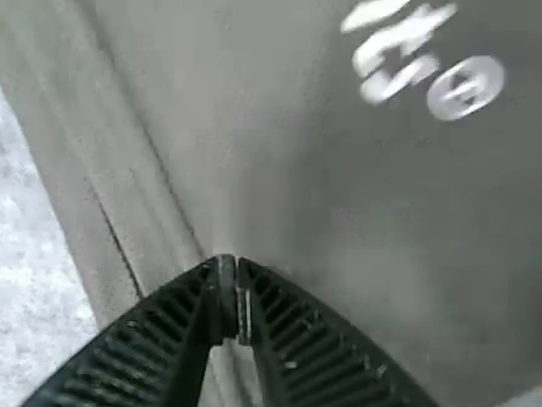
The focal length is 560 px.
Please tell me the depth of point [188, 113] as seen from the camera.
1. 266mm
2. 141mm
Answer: 2. 141mm
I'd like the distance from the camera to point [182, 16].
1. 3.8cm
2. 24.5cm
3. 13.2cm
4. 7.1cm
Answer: 3. 13.2cm
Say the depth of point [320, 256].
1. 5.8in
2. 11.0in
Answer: 1. 5.8in
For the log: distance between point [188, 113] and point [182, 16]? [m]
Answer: 0.024m
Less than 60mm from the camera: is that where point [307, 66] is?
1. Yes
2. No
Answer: 2. No
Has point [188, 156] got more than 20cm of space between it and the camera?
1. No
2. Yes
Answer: 1. No
